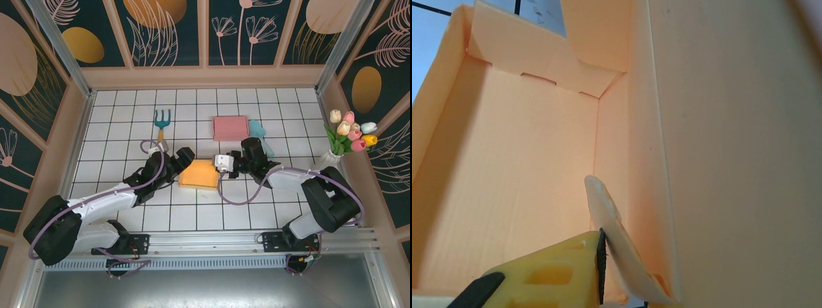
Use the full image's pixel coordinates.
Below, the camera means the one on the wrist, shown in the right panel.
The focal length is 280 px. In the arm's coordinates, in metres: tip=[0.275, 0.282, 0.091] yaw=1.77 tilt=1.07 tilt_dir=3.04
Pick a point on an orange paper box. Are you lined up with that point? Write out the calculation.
Orange paper box: at (522, 163)
Going straight down, the gripper lands at: (554, 270)
Offset right in the image ~ -0.029 m
Offset up in the image ~ 0.061 m
Image right, in the arm's axes = (cos(yaw), sin(yaw)) = (cos(1.77), sin(1.77)) = (-0.198, 0.980)
Image up, in the arm's axes = (-sin(yaw), cos(yaw)) = (-0.980, -0.198)
Move = offset right * image right + offset up * image up = -0.029 * (-0.198, 0.980) + 0.061 * (-0.980, -0.198) = (-0.054, -0.040) m
Goal = tip + move = (0.275, 0.282) + (-0.054, -0.040) = (0.221, 0.242) m
Distance to move = sqrt((-0.054)**2 + (-0.040)**2) = 0.067 m
Lined up (within 0.02 m)? 0.067 >= 0.02, so no
